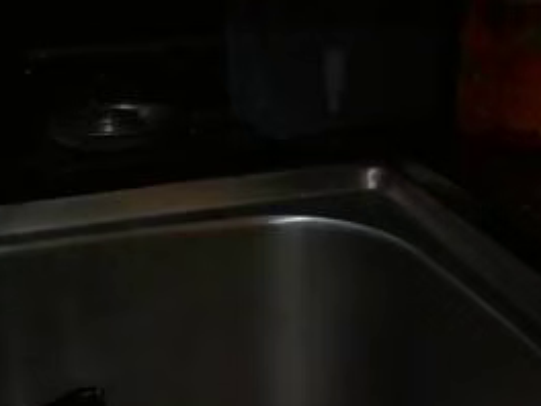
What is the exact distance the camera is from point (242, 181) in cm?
50.2

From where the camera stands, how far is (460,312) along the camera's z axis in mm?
403

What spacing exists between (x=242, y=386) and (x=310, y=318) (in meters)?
0.060

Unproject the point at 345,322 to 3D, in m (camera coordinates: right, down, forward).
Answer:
(0.043, 0.071, 0.494)

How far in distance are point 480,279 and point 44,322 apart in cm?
24.0

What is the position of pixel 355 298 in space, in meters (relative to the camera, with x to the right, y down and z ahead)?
(0.049, 0.055, 0.486)

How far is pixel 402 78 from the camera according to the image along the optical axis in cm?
53.6

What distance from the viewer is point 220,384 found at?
50.6cm

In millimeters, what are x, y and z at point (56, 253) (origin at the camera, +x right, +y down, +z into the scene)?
(-118, 28, 462)

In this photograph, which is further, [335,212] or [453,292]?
[335,212]

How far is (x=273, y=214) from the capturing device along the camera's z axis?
491mm

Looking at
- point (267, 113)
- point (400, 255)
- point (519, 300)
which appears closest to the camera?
point (519, 300)

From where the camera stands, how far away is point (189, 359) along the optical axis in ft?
1.629

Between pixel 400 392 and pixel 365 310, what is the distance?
0.167ft

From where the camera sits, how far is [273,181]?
0.504 metres

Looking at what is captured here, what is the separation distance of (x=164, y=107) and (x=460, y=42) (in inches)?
7.39

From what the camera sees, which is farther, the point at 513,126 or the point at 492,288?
the point at 513,126

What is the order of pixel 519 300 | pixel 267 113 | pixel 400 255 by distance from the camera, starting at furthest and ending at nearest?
1. pixel 267 113
2. pixel 400 255
3. pixel 519 300

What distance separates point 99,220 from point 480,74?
0.766 feet

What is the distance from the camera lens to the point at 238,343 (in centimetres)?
50.2

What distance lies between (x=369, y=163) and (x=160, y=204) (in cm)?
13.0

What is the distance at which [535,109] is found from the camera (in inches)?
18.70

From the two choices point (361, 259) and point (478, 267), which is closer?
point (478, 267)
